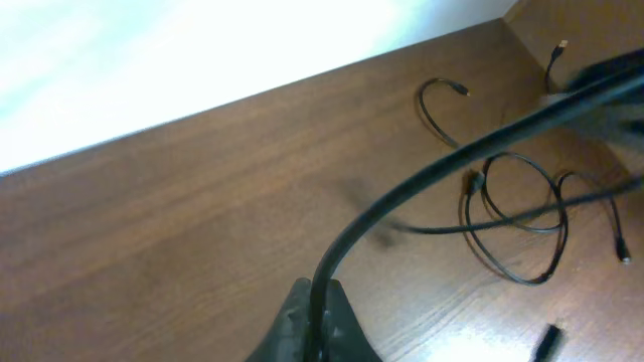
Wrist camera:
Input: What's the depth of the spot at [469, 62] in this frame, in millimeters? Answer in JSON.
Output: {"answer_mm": 649}
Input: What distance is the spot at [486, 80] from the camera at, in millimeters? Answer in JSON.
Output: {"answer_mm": 643}
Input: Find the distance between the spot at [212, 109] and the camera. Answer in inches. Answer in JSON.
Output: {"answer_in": 18.4}
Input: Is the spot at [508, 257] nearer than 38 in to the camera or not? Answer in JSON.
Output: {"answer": true}
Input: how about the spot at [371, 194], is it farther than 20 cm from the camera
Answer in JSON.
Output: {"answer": true}
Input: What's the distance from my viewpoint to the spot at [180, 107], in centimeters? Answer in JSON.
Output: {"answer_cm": 43.2}
